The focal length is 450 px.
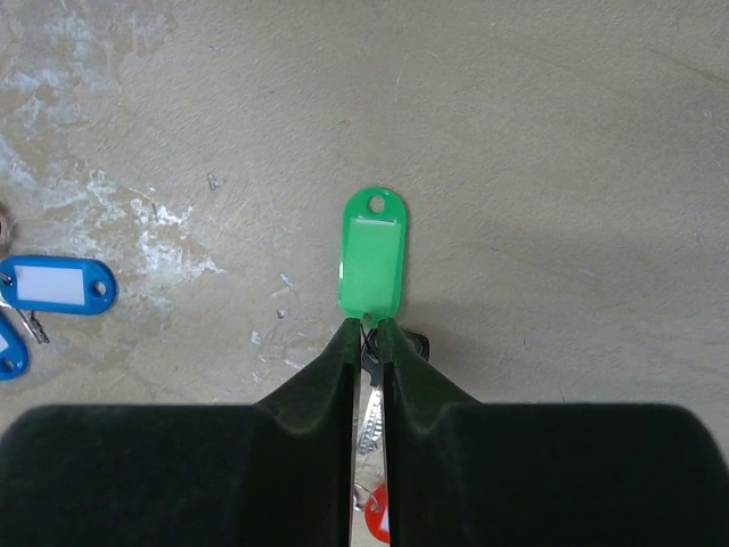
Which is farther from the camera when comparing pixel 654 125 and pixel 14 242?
pixel 14 242

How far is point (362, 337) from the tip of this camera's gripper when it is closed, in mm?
11

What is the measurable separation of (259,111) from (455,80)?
6.7 centimetres

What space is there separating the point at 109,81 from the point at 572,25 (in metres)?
0.159

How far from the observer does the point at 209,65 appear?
0.155 meters

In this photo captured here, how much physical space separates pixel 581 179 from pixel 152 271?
6.21 inches

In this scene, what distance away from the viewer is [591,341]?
153 mm

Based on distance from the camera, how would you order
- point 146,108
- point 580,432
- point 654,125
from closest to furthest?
1. point 580,432
2. point 654,125
3. point 146,108

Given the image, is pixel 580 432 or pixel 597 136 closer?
pixel 580 432

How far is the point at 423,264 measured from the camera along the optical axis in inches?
6.16

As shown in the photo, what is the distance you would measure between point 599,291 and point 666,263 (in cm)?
2.3

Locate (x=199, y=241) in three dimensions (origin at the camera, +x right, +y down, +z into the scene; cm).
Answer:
(-6.4, -1.4, 16.6)

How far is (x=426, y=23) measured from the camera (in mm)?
143

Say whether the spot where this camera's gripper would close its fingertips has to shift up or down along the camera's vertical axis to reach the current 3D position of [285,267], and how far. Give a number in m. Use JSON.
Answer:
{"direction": "up", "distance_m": 0.020}

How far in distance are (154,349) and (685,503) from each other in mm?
182

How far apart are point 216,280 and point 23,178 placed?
87 millimetres

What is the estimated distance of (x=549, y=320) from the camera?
0.154 metres

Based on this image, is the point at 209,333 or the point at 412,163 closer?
the point at 412,163

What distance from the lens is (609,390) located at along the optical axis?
155 millimetres

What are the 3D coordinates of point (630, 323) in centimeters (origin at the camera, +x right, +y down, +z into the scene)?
(8.8, 1.5, 15.0)

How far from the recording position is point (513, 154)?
0.480 ft

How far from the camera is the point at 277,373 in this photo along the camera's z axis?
0.171 m

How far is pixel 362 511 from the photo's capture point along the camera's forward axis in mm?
175

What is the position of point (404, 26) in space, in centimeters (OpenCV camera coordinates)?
(1.1, -8.2, 14.4)

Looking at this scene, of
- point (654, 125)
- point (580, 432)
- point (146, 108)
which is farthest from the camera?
point (146, 108)

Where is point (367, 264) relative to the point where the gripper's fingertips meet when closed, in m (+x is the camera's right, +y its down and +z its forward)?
(-0.001, -0.021, 0.006)

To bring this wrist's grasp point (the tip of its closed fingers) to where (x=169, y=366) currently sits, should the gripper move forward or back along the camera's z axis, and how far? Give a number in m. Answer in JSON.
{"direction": "forward", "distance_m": 0.027}
